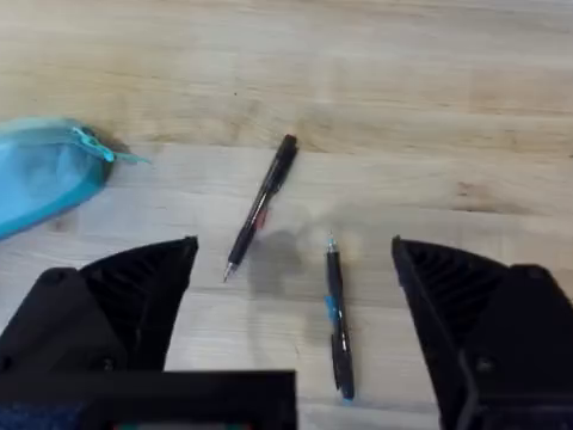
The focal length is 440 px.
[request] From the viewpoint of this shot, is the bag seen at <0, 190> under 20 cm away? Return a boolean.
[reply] False
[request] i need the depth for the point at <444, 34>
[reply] Close to 40.7 cm.
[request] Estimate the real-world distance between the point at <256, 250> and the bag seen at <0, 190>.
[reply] Roughly 21.1 cm in a straight line.
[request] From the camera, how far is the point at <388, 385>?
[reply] The depth is 38.7 cm.
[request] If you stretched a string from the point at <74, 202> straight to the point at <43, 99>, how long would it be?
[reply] Around 11.2 cm.
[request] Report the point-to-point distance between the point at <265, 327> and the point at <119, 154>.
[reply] 21.1 cm
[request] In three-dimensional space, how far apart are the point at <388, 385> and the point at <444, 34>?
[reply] 32.6 cm
